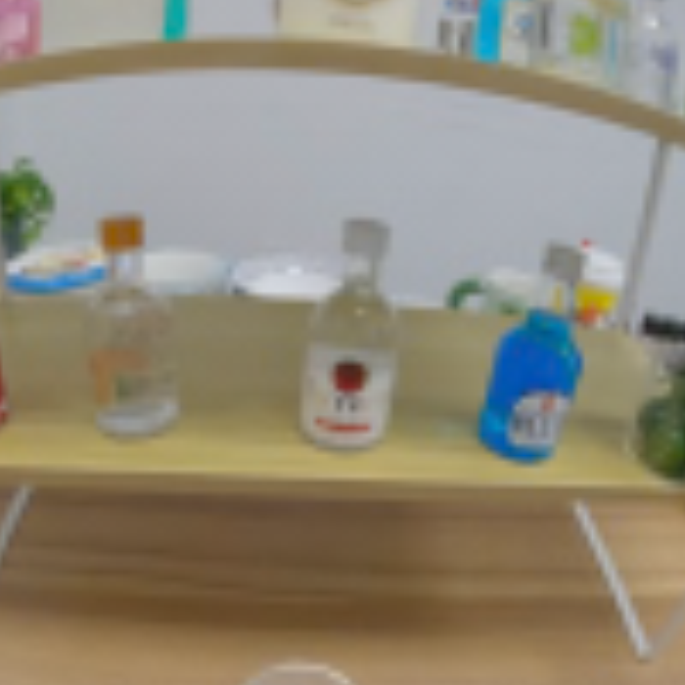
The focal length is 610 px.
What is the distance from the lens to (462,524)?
0.457 metres

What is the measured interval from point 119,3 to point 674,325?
0.766 m

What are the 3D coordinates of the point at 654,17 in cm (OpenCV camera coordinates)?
(18.0, -20.2, 27.3)

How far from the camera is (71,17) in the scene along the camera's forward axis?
0.583ft

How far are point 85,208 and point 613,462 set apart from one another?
2071 mm

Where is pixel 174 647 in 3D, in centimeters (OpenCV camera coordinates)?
(-10.5, 18.6, 32.6)

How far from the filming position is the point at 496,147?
78.08 inches

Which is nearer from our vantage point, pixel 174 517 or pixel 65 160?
pixel 174 517

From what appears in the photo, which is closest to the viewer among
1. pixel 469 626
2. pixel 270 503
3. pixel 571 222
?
pixel 469 626

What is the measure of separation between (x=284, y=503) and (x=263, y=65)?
1.184 feet

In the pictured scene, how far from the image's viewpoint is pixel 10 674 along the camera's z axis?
0.285 metres

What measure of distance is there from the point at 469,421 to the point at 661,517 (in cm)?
32.2

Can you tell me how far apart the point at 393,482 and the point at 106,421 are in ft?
0.430

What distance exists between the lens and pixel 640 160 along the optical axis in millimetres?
2005

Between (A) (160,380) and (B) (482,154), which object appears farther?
(B) (482,154)

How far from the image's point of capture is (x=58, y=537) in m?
0.398

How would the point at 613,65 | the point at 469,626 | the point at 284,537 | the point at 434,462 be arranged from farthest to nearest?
the point at 284,537, the point at 469,626, the point at 434,462, the point at 613,65

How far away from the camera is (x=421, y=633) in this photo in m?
0.355

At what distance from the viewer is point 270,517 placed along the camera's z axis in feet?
1.458

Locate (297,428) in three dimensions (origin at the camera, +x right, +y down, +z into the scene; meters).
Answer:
(-0.021, 0.039, 0.276)

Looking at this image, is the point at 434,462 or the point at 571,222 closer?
the point at 434,462

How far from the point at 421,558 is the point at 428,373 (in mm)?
162

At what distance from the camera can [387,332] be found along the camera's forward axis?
0.242 m
